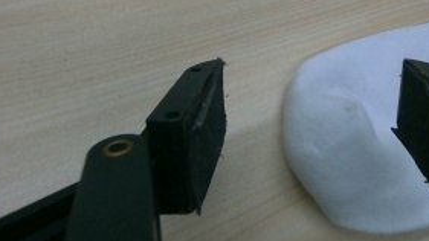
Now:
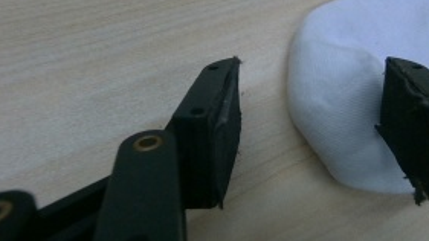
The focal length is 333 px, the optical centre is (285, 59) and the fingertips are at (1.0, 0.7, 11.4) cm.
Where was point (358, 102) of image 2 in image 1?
[347, 145]
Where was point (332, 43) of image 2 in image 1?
[322, 93]
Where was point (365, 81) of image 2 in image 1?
[353, 128]
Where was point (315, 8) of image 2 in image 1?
[307, 59]
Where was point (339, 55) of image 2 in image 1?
[329, 105]
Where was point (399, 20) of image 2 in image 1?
[383, 68]
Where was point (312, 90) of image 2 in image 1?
[304, 137]
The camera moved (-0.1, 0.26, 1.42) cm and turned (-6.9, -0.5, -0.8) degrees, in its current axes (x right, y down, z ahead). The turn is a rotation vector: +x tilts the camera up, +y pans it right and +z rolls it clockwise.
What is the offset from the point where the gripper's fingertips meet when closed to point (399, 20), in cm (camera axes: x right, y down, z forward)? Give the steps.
Same point in image 1: (383, 68)
Lens distortion: small
Corrected for the turn = (383, 68) rotated by (6.9, 0.5, 0.8) degrees = (387, 29)
Shift in x = 387 - 399 = -12 px
Pixels from centre = 387 - 285 = 102 px
Depth = (focal length * move right - pixels from centre * move ahead) / shift = (333 * (-0.1) - 102 * 1.42) / (-12) = (-33.3 - 144.84) / (-12) = -178.14 / (-12) = 14.8 cm
Right of the camera = (x - centre x) * depth / focal length = (399 - 285) * 14.8 / 333 = 5.1 cm
Down from the camera = (y - centre y) * depth / focal length = (20 - 59) * 14.8 / 333 = -1.7 cm
From the fingertips = (right, down, depth) - fingertips = (5.1, -1.7, 14.8) - (1.0, 0.7, 11.4) = (4.1, -2.4, 3.4) cm
If I closed now, would that point be between the fingertips? no
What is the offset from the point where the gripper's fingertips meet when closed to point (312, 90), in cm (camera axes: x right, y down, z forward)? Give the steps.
Same point in image 1: (304, 137)
Lens distortion: small
Corrected for the turn = (304, 137) rotated by (6.9, 0.5, 0.8) degrees = (306, 96)
Shift in x = 306 - 312 = -6 px, too small to triangulate
Estimated depth: about 11.7 cm
Right of the camera = (x - centre x) * depth / focal length = (312 - 285) * 11.7 / 333 = 0.9 cm
Down from the camera = (y - centre y) * depth / focal length = (90 - 59) * 11.7 / 333 = 1.1 cm
From the fingertips = (right, down, depth) - fingertips = (0.9, 1.1, 11.7) - (1.0, 0.7, 11.4) = (-0.1, 0.4, 0.3) cm
If I closed now, would that point be between the fingertips? yes
